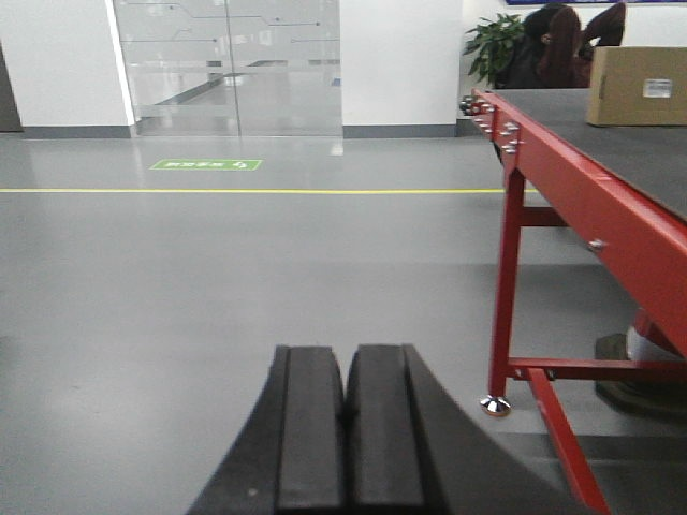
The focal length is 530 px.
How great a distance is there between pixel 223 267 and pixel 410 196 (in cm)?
123.1

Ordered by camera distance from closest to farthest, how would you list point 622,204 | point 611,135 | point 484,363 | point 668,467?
point 622,204, point 611,135, point 668,467, point 484,363

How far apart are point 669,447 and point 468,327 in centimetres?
64.4

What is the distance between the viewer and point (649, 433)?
1.327m

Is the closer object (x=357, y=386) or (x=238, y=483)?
(x=238, y=483)

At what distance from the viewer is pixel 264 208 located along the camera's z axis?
2.887m

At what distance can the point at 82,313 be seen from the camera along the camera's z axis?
192.4cm

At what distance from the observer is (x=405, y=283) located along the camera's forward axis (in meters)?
2.067

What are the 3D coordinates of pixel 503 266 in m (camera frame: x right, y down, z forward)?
(0.387, 0.064, 1.284)

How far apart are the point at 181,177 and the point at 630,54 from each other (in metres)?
2.912

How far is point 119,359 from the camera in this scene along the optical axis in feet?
5.450

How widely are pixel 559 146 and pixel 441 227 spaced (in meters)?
1.604

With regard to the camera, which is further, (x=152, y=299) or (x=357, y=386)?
(x=152, y=299)

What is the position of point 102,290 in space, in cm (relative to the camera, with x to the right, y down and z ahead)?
(-92.8, 19.4, 208.2)

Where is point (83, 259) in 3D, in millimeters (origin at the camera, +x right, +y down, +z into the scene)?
(-1129, 83, 2346)

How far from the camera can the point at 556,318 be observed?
1823 mm

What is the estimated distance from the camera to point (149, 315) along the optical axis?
189.7 centimetres

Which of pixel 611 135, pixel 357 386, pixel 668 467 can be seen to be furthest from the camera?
pixel 668 467

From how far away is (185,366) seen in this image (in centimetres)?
162.3

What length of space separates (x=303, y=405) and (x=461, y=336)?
5.587 ft

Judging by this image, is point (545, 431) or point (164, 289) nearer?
point (545, 431)

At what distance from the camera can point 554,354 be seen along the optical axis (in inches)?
64.28

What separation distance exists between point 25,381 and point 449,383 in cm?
123.1
